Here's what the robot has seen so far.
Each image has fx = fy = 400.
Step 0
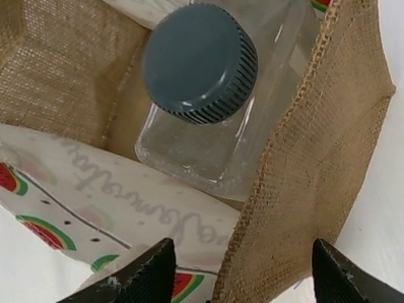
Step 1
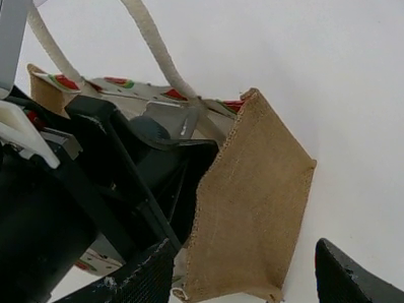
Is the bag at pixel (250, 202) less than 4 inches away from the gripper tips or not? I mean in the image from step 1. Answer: No
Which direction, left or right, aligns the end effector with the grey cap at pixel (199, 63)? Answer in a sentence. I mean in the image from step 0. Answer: I'd say left.
